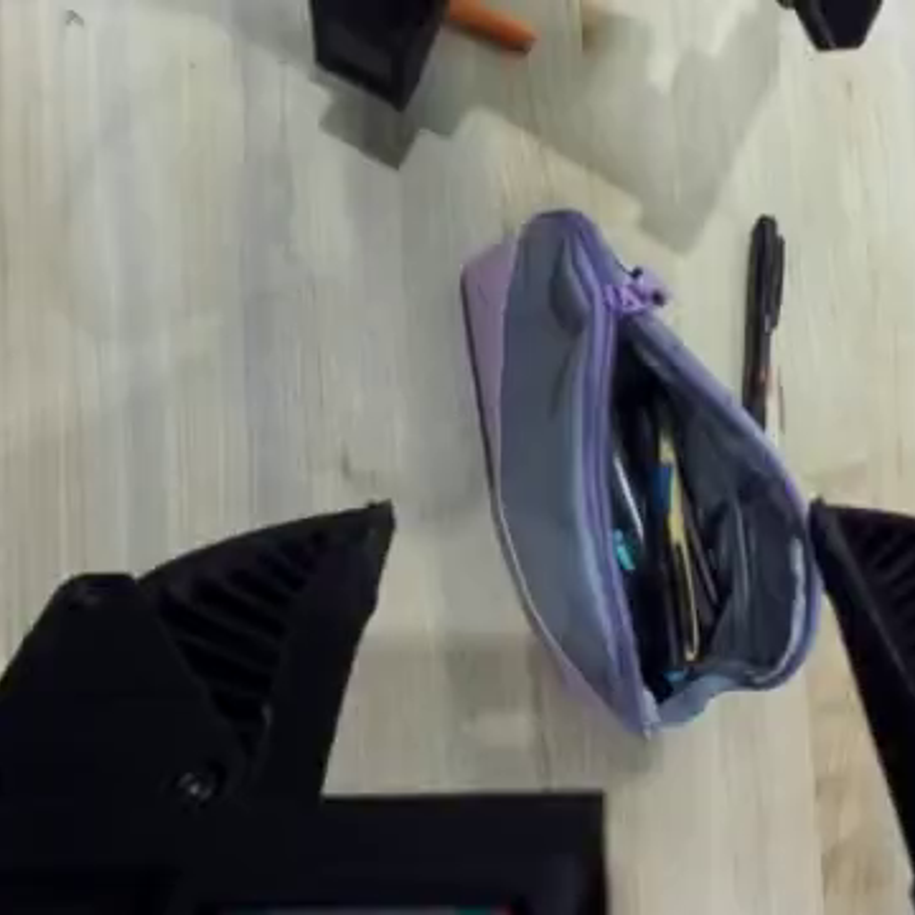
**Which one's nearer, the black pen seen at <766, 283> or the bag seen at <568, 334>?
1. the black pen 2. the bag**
2

